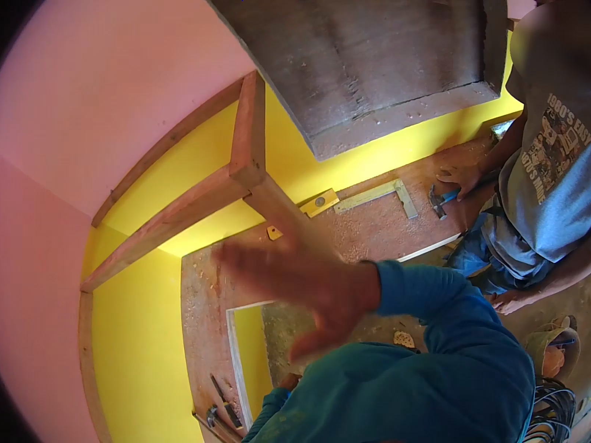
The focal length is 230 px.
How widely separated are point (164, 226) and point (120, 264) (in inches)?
8.33

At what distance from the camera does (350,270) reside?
213 mm

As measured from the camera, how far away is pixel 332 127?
70.9 centimetres

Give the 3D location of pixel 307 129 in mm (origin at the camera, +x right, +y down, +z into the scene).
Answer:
(35, -302, 703)

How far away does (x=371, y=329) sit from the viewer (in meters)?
1.166

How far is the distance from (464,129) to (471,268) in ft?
1.618

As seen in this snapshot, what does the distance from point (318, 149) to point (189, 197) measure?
1.641 feet

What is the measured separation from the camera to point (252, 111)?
29.6 centimetres

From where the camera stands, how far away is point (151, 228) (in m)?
0.302

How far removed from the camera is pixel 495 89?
1.421 feet

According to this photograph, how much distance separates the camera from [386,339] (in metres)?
1.110

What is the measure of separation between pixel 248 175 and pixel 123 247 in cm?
30.5

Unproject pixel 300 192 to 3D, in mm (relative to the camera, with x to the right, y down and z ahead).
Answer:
(18, -101, 792)

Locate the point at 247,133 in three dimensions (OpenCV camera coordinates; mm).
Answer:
(-62, -110, 266)

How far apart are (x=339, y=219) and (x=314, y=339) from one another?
2.019 ft

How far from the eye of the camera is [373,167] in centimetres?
72.4

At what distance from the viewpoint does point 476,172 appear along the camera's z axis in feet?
1.629
